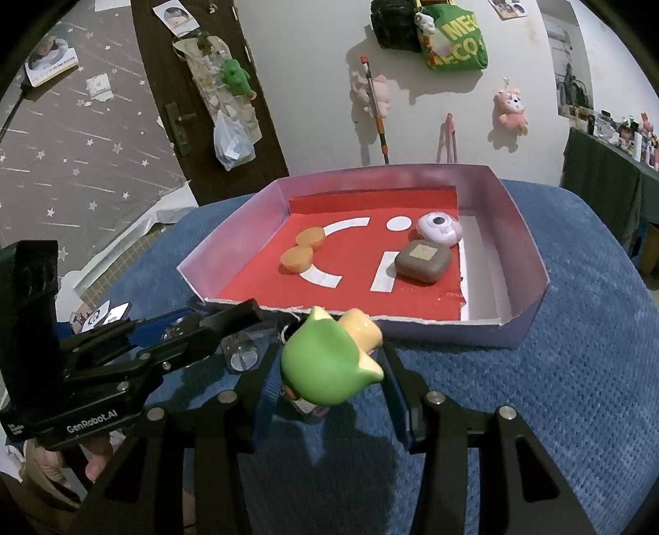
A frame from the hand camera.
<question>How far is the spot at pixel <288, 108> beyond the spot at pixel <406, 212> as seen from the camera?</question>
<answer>96 centimetres</answer>
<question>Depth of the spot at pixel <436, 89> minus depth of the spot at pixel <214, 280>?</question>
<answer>68 centimetres</answer>
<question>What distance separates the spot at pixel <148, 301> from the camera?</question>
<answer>35 centimetres</answer>
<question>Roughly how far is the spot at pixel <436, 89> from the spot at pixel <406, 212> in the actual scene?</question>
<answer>123 centimetres</answer>
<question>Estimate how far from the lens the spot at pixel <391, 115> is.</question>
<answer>116 centimetres</answer>
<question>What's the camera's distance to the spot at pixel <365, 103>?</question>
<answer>112 centimetres</answer>
